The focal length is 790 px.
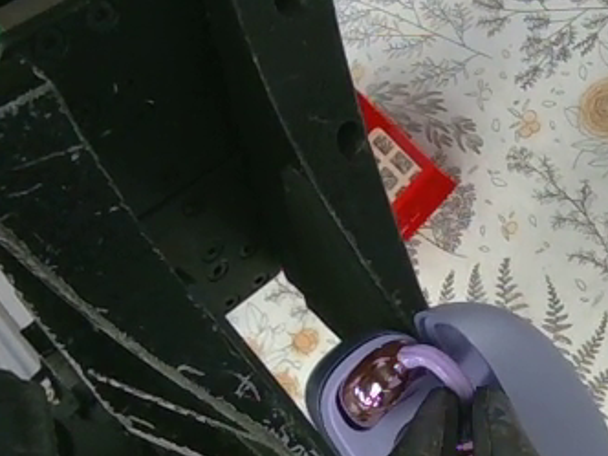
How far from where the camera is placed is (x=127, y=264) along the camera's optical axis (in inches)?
5.97

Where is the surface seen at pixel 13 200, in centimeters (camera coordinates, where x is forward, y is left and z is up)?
(14.0, 4.5, 0.4)

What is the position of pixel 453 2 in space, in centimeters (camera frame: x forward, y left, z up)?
(55.0, -10.3, 15.4)

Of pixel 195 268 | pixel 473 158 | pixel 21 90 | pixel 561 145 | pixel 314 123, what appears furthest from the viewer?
pixel 473 158

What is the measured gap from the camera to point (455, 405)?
0.13 m

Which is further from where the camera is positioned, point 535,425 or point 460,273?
point 460,273

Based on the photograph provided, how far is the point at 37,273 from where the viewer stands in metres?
0.15

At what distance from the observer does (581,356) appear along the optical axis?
425 mm

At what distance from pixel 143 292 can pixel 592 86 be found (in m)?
0.39

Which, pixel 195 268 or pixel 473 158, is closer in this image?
pixel 195 268

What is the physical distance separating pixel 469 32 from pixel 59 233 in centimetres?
43.9

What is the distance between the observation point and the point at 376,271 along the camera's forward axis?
17.2 cm

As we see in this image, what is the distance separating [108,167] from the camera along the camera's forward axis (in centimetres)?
16.9

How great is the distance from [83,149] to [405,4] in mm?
468

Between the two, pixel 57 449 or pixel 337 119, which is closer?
pixel 337 119

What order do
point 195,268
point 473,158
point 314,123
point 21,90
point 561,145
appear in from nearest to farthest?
point 21,90
point 314,123
point 195,268
point 561,145
point 473,158

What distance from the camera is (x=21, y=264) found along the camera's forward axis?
0.496 feet

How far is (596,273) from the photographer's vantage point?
434 mm

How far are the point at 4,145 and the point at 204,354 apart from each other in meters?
0.05

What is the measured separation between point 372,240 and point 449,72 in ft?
1.27

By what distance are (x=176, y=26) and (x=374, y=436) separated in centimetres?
8.7

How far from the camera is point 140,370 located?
6.85 inches

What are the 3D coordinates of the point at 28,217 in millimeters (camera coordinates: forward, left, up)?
(142, 44, 1)
